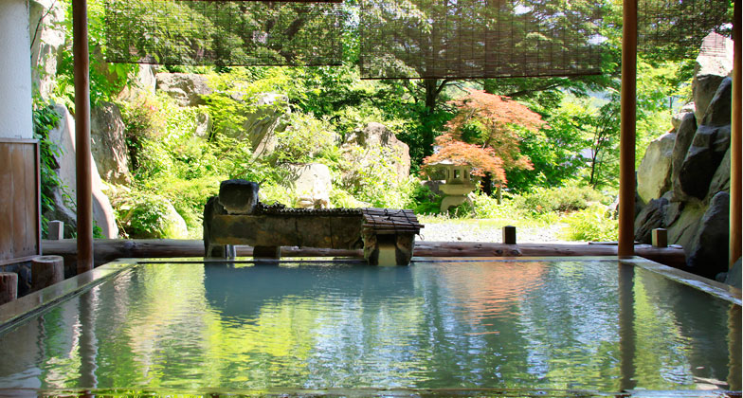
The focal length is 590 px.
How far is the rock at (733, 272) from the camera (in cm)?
414.5
